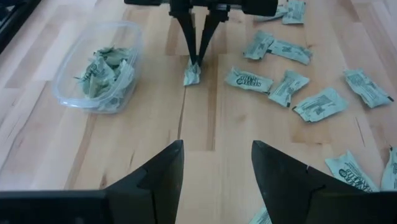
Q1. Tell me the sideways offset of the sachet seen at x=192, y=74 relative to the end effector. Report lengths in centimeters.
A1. Left 2.2 centimeters

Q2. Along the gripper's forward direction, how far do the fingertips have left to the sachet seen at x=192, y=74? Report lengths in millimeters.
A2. 194 millimeters

